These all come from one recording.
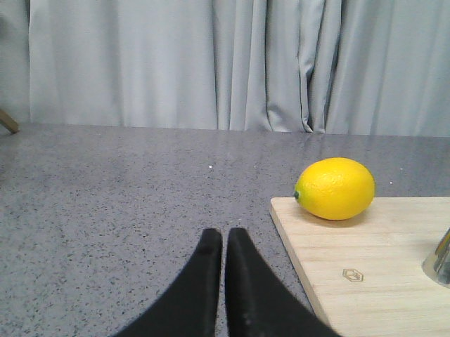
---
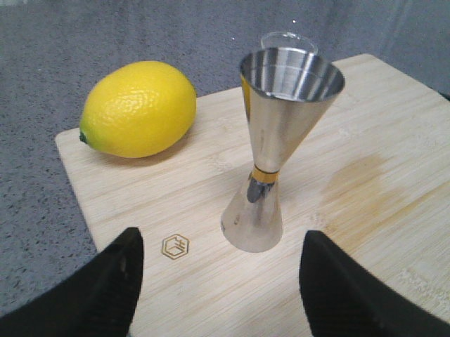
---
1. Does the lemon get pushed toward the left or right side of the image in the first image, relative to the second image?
right
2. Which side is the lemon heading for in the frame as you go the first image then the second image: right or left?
left
